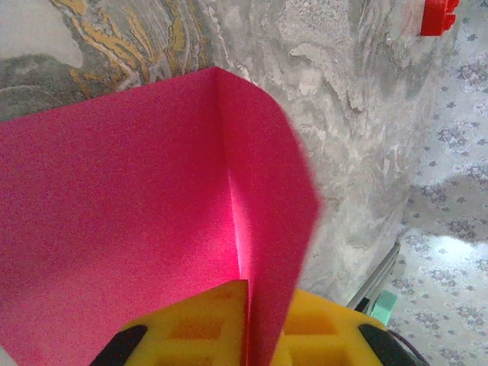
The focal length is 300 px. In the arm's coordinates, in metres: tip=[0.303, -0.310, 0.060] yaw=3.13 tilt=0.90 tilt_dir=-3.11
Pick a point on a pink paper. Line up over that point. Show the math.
Pink paper: pixel (148, 196)
Spot straight below the gripper: (172, 249)
Gap right in the picture ≈ -0.007 m
Gap up in the picture ≈ 0.026 m
Picture right, in the arm's axes = (cos(yaw), sin(yaw)) = (cos(3.13), sin(3.13)) = (-1.000, 0.012)
Picture up, in the arm's axes = (-sin(yaw), cos(yaw)) = (-0.012, -1.000)
Move = gap right × picture right + gap up × picture up = -0.007 × (-1.000, 0.012) + 0.026 × (-0.012, -1.000) = (0.007, -0.026) m
Target = tip + move = (0.303, -0.310) + (0.007, -0.026) = (0.310, -0.336) m
Distance to move = √(0.007² + (-0.026)²) = 0.027 m
Already lined up (within 0.02 m)? 0.027 ≥ 0.02, so no
